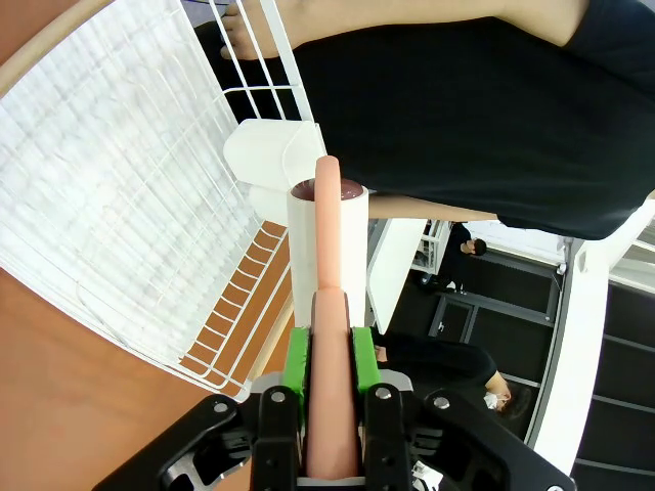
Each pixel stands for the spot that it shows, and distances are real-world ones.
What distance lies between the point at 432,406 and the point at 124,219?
0.378 meters

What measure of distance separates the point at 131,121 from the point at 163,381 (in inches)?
13.90

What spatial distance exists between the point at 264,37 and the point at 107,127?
0.215 m

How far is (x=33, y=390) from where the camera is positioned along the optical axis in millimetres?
282

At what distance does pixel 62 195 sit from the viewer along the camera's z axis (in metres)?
0.289

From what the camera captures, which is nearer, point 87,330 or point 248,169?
point 87,330

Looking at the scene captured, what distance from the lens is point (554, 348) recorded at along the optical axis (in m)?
4.074

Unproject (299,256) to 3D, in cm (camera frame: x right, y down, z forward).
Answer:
(-1.3, 0.2, 18.3)

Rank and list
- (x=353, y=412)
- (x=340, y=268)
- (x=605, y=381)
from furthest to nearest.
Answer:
(x=605, y=381) → (x=340, y=268) → (x=353, y=412)

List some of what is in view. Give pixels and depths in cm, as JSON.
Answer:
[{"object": "rack", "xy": [124, 205], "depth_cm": 36.3}, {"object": "handle", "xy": [328, 205], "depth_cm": 15.6}]

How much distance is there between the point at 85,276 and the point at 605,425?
545.3 cm

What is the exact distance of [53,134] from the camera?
0.261 meters

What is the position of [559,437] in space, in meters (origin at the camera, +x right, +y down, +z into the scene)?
(2.869, 2.291, 3.526)

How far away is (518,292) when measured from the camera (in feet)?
15.062

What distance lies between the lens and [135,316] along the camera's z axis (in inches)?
16.14

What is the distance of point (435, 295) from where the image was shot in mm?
5175

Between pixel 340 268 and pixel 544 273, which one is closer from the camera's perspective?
pixel 340 268

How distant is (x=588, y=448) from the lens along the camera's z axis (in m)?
3.436
